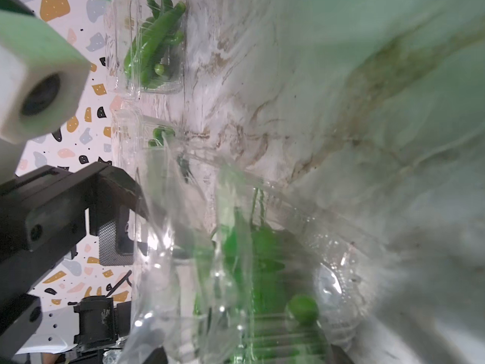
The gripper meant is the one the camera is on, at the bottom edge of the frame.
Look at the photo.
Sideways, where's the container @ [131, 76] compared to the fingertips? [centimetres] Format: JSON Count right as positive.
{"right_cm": -15.6}
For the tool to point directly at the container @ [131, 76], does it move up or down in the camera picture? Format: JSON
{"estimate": "up"}
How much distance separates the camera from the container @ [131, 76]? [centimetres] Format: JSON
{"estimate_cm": 33.7}
